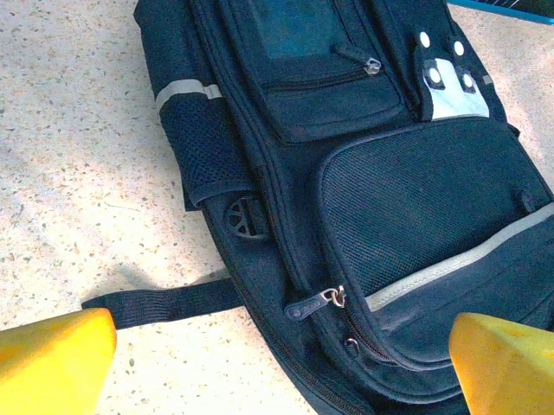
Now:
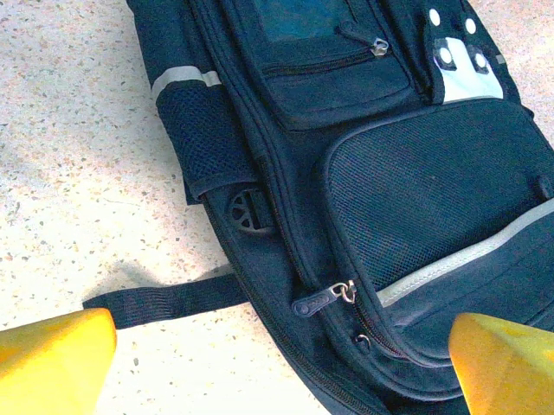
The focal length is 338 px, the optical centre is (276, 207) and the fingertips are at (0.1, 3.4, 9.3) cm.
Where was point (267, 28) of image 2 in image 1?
[266, 46]
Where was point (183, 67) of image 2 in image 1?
[186, 80]
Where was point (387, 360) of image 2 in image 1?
[374, 363]
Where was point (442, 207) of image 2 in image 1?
[429, 218]
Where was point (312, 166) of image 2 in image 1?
[307, 177]
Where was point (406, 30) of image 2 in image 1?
[398, 51]
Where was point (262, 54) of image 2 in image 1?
[262, 70]
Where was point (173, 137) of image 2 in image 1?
[175, 146]
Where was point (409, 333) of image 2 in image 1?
[396, 337]
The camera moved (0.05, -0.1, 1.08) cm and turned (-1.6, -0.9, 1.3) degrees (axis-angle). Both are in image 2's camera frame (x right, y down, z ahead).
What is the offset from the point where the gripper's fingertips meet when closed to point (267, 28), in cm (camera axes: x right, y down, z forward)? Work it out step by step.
Match in image 1: (266, 46)
Lens distortion: small
Corrected for the turn = (266, 46) rotated by (1.6, 0.9, -1.3) degrees = (267, 35)
Parallax in y = 35 - 28 = 7 px, too small to triangulate
Estimated depth ≈ 24.4 cm
Right of the camera = (x - centre x) × depth / focal length = (267 - 276) × 24.4 / 338 = -0.6 cm
Down from the camera = (y - centre y) × depth / focal length = (28 - 207) × 24.4 / 338 = -12.9 cm
Offset = (right, down, depth) - fingertips = (-0.6, -12.9, 24.4) - (0.1, 3.4, 9.3) = (-0.7, -16.3, 15.1) cm
Would the fingertips close on that exact spot? no
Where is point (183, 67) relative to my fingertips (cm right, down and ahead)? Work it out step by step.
Match in image 1: (186, 80)
Lens distortion: small
Corrected for the turn = (186, 80) rotated by (1.6, 0.9, -1.3) degrees = (188, 72)
Parallax in x = 188 - 183 = 5 px, too small to triangulate
Estimated depth ≈ 22.3 cm
Right of the camera = (x - centre x) × depth / focal length = (183 - 276) × 22.3 / 338 = -6.1 cm
Down from the camera = (y - centre y) × depth / focal length = (67 - 207) × 22.3 / 338 = -9.2 cm
Offset = (right, down, depth) - fingertips = (-6.1, -9.2, 22.3) - (0.1, 3.4, 9.3) = (-6.2, -12.6, 13.0) cm
Would the fingertips close on that exact spot? no
